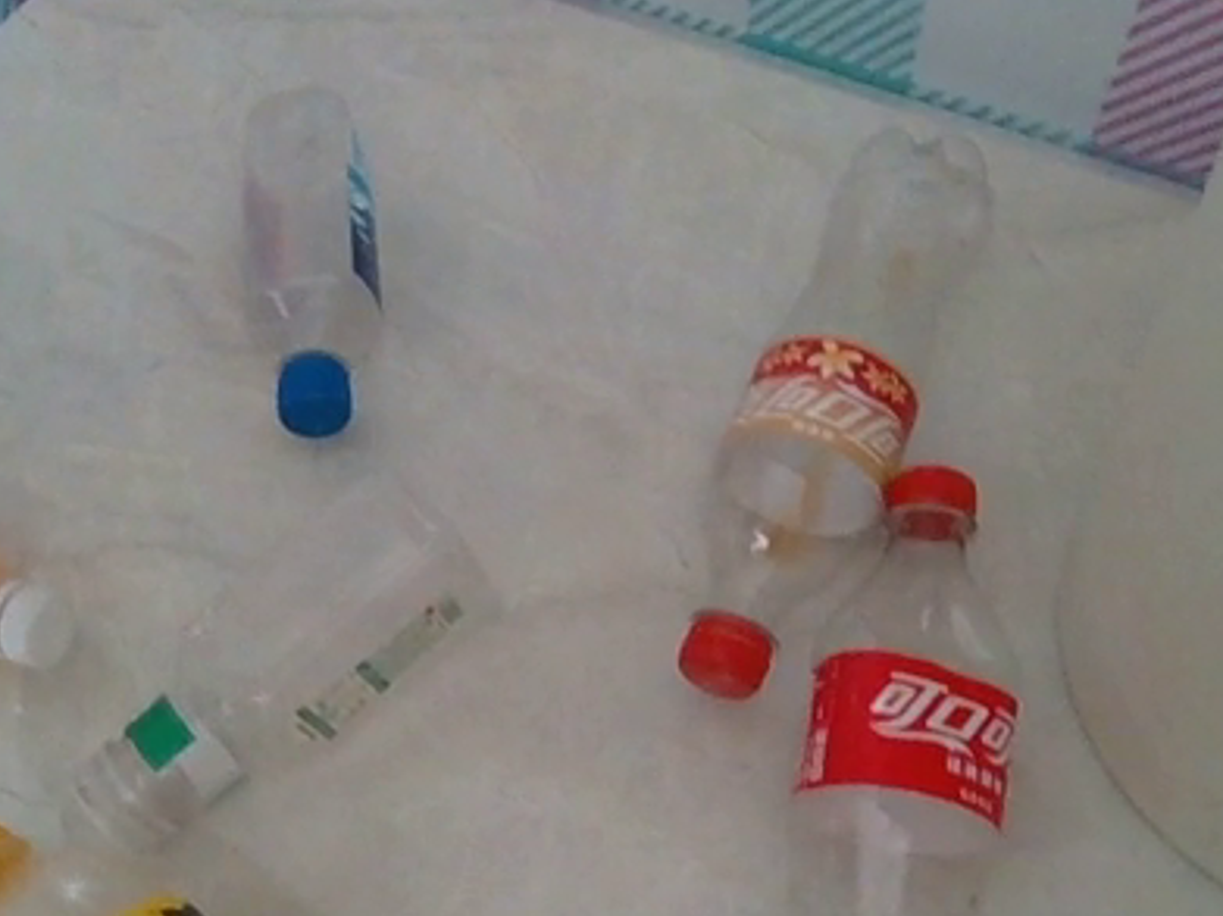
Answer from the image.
The blue-capped bottle at pixel [308, 198] — how wide is it in reality, in centimetres?
Answer:
About 5 centimeters across.
The red cap at pixel [727, 648] — how wide is it in reality, in centimetres?
Answer:
About 3 centimeters across.
Depth estimate for the blue-capped bottle at pixel [308, 198], please. Measure in centimetres.
Answer:
About 52 centimeters.
Is it the red cap at pixel [727, 648] or the round cap at pixel [317, 386] that's farther from the camera?
Answer:
The more distant is the round cap.
